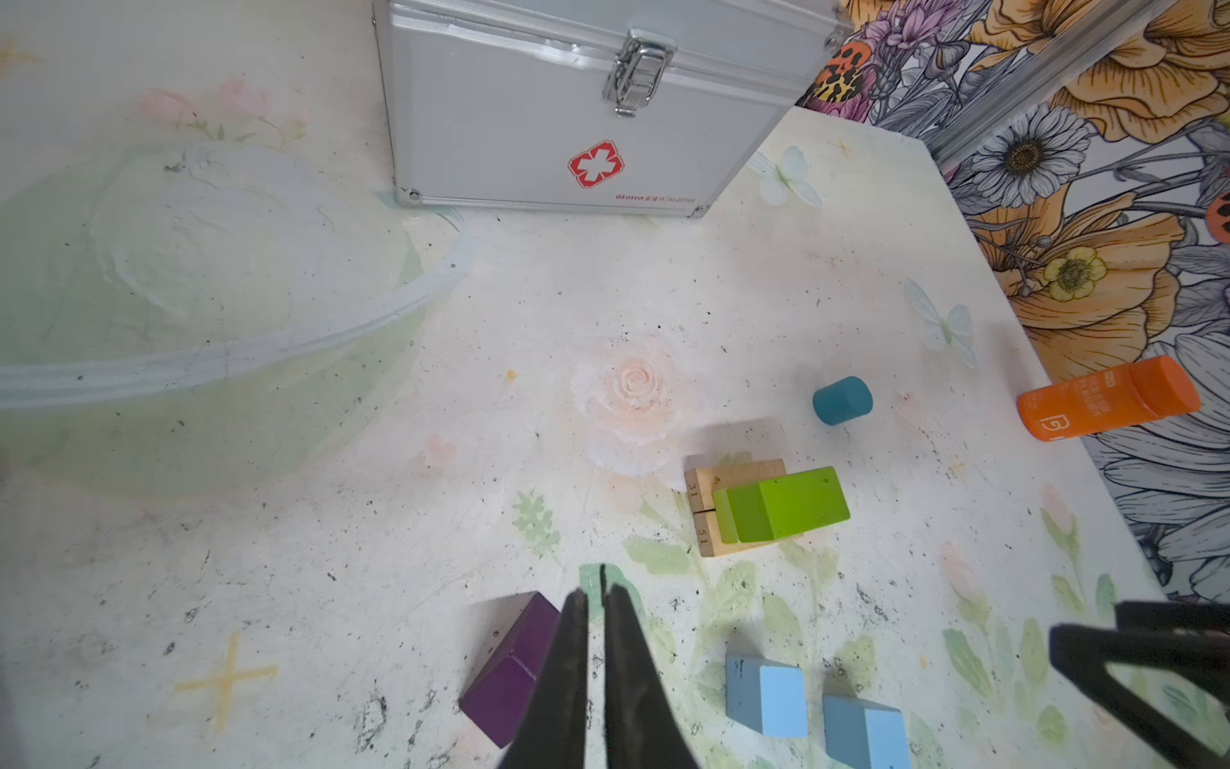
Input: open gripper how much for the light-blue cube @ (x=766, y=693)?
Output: Approximately 0.041 m
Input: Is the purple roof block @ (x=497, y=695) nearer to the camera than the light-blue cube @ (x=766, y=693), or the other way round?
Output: The purple roof block
